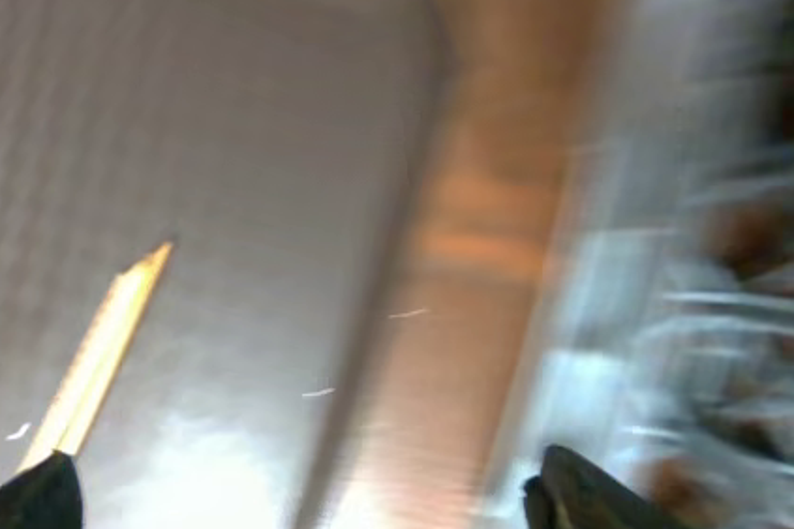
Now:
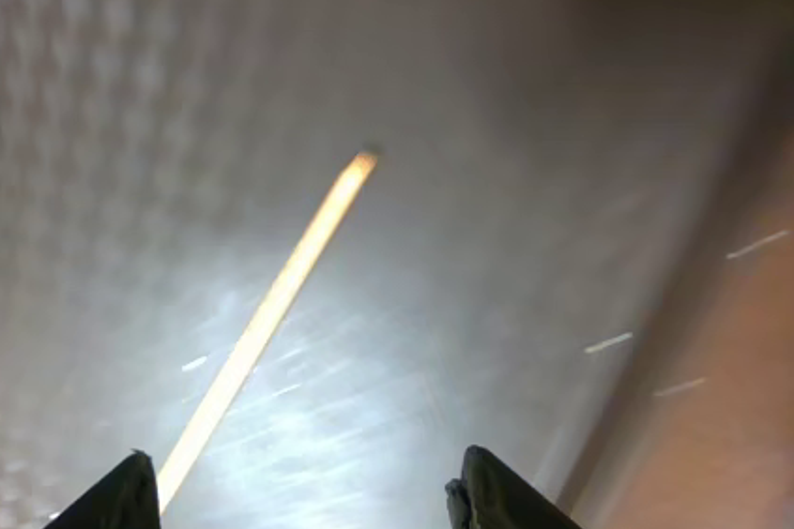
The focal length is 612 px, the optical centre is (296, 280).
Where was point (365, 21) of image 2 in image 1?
[130, 170]
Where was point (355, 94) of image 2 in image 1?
[127, 220]
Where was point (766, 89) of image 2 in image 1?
[390, 208]
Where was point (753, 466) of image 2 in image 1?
[434, 481]
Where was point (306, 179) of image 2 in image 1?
[97, 282]
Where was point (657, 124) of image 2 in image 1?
[328, 233]
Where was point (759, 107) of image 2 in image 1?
[388, 220]
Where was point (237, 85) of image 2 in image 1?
[45, 216]
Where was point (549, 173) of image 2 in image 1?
[262, 270]
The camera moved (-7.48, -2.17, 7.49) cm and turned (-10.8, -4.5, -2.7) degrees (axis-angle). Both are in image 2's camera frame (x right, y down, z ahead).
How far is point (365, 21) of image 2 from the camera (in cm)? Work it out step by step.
In image 1: (130, 170)
Lens distortion: small
Corrected for the turn = (130, 170) rotated by (10.8, 4.5, 2.7) degrees = (181, 41)
Shift in x = 181 - 365 = -184 px
Pixels from centre = 181 - 296 = -115 px
Depth = (focal length × move right - pixels from centre × move ahead) / shift = (612 × (-7.48) - (-115) × 7.49) / (-184) = (-4577.76 - (-861.35)) / (-184) = -3716.41 / (-184) = 20.2 cm
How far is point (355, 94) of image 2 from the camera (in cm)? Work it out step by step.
In image 1: (127, 220)
Lens distortion: small
Corrected for the turn = (127, 220) rotated by (10.8, 4.5, 2.7) degrees = (178, 95)
Shift in x = 178 - 355 = -177 px
Pixels from centre = 178 - 296 = -118 px
Depth = (focal length × move right - pixels from centre × move ahead) / shift = (612 × (-7.48) - (-118) × 7.49) / (-177) = (-4577.76 - (-883.82)) / (-177) = -3693.94 / (-177) = 20.9 cm
